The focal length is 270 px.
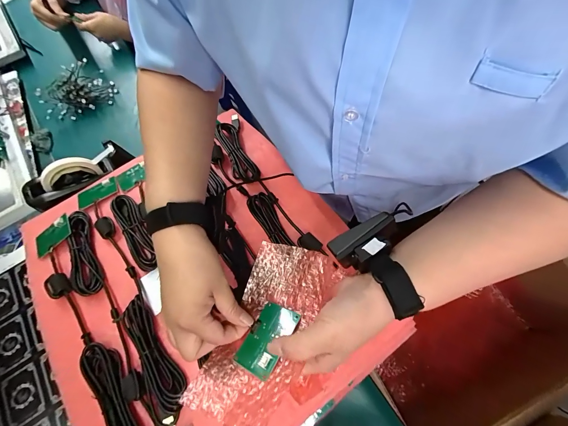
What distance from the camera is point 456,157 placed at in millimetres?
219

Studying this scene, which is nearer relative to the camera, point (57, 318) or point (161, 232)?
point (161, 232)

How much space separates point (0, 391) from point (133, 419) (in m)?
0.32

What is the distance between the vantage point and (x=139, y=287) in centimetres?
38.4

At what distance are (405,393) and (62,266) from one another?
76.3 cm

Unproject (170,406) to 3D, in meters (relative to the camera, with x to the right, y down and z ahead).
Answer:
(-0.137, 0.233, 0.329)

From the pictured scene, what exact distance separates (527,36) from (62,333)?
1.777 ft

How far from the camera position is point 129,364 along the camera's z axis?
1.157ft

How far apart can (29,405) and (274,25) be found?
25.83 inches

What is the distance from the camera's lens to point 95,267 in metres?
0.41

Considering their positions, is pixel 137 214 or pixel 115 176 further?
pixel 115 176

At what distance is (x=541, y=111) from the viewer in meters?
0.15

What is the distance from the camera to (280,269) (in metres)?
0.33

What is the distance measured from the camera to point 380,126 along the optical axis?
200 mm

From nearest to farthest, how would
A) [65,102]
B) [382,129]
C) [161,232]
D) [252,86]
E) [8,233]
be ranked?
[382,129], [252,86], [161,232], [8,233], [65,102]

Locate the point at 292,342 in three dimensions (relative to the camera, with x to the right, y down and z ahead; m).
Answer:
(0.007, 0.109, 0.231)

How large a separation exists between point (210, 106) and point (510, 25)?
295 mm

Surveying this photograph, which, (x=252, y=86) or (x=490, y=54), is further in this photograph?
(x=252, y=86)

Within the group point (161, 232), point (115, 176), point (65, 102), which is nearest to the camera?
point (161, 232)

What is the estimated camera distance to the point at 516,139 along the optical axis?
17.7 centimetres

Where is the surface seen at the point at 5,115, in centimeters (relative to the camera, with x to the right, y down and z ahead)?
(-68.5, -24.0, 67.3)

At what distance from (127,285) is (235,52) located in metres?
0.34

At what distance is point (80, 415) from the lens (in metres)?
0.34
